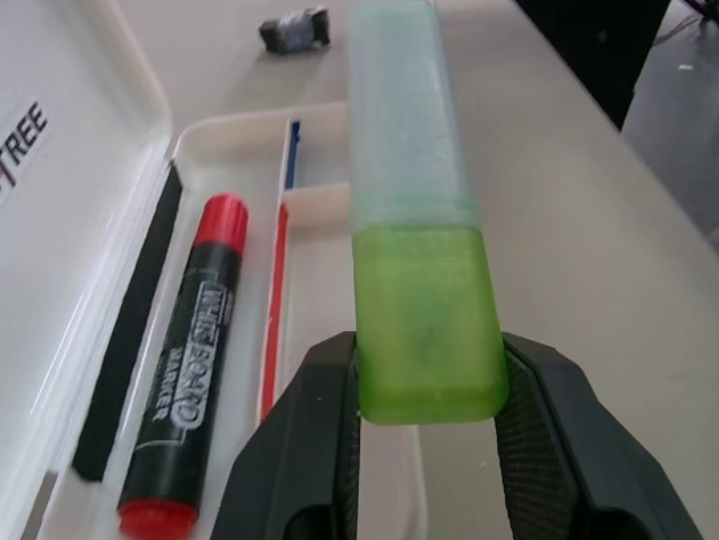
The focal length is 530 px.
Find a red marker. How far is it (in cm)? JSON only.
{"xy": [165, 482], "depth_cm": 13.8}
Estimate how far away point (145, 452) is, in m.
0.143
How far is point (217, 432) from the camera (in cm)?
15.9
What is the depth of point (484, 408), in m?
0.088
